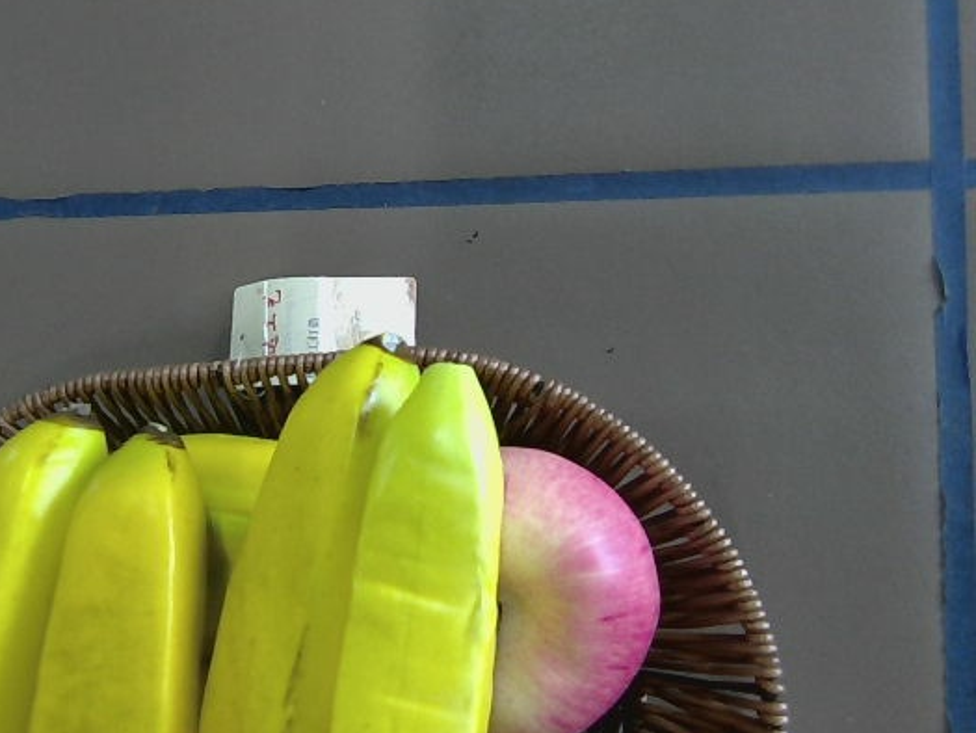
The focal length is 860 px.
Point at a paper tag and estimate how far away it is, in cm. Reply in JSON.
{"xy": [283, 317], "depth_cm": 32.2}
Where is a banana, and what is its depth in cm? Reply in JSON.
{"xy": [276, 657], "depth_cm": 21.4}
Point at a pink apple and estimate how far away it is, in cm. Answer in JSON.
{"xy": [577, 592], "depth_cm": 21.9}
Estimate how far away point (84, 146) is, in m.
0.357
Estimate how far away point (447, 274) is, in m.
0.321
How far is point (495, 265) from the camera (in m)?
0.317
